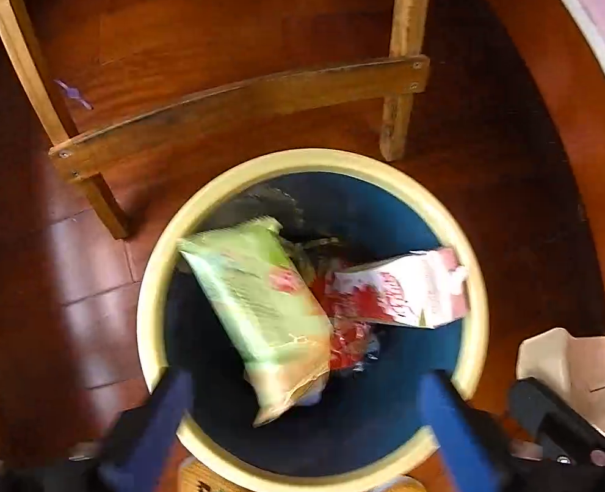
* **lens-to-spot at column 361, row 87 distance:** 37.5 cm
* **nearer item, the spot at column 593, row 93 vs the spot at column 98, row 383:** the spot at column 593, row 93
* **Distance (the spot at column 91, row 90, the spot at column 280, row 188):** 44.5 cm
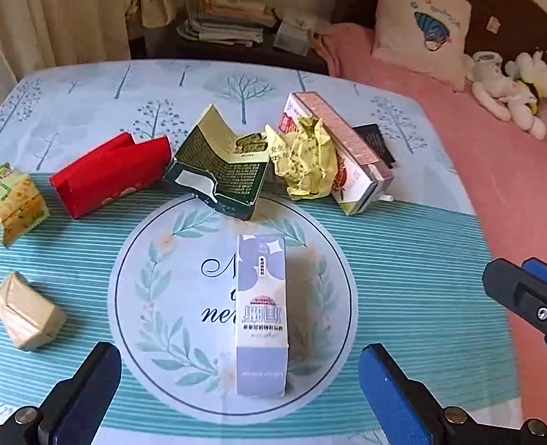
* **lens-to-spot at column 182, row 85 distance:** 42.6 cm
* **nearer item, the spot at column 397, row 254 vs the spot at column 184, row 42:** the spot at column 397, row 254
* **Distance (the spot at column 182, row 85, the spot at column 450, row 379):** 49.2 cm
